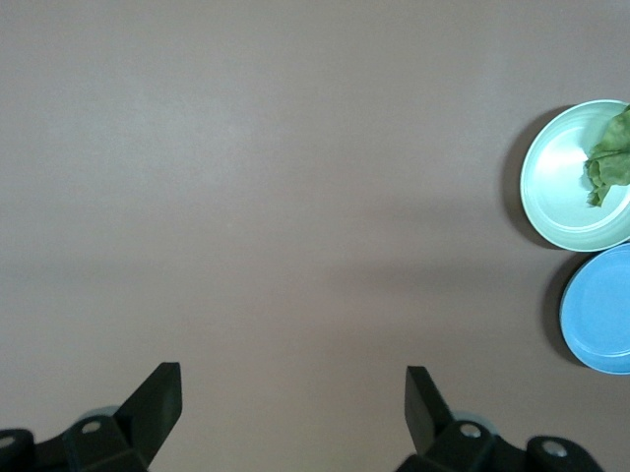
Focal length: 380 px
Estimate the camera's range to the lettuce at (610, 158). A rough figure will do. Approx. 50 centimeters
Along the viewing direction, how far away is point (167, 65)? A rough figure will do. Approx. 49 centimeters
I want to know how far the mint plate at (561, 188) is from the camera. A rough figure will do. Approx. 52 centimeters
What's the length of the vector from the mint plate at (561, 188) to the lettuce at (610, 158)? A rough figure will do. Approx. 7 centimeters
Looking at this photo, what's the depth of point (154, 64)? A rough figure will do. Approx. 49 centimeters
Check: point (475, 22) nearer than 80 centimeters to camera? Yep
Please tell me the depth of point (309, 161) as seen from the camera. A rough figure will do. Approx. 51 centimeters
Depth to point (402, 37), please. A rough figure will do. Approx. 49 centimeters
